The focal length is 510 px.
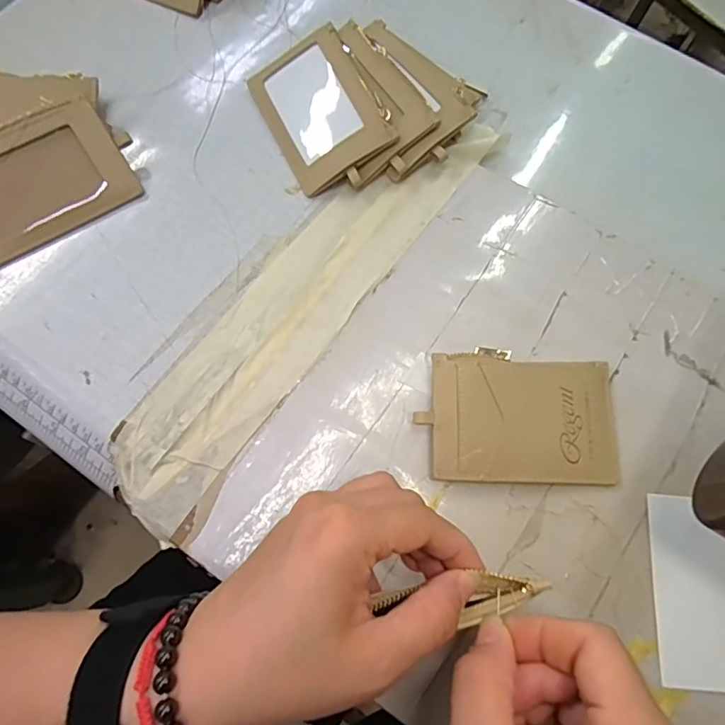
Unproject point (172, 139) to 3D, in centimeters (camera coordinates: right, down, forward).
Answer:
(-14.0, -16.4, 37.9)

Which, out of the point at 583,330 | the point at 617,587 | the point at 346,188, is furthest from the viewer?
the point at 346,188

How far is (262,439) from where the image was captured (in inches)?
12.16

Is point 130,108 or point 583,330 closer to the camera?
point 583,330

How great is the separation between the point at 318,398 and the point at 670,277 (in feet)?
0.807

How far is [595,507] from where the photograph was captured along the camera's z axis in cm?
29.9

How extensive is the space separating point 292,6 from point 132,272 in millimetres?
267

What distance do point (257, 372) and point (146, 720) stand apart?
0.185 meters

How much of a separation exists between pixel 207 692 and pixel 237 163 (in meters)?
0.324

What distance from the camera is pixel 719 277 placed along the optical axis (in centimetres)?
34.8

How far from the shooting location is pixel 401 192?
0.363m

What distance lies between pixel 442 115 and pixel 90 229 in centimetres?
25.3

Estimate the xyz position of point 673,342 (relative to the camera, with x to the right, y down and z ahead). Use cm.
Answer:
(19.8, -1.3, 32.7)

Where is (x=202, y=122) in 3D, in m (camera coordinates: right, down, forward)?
(-0.120, -0.180, 0.384)

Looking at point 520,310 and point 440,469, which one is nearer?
point 440,469

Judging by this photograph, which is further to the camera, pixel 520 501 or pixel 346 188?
pixel 346 188

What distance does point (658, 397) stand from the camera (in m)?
0.316

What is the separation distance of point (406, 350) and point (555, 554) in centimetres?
14.6

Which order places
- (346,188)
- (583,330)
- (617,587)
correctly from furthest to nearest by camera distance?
(346,188) > (583,330) > (617,587)

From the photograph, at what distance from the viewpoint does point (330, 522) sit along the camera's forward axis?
0.198 m

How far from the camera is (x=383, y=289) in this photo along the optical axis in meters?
0.340

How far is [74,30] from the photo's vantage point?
414 millimetres

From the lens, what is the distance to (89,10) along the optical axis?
0.421 meters
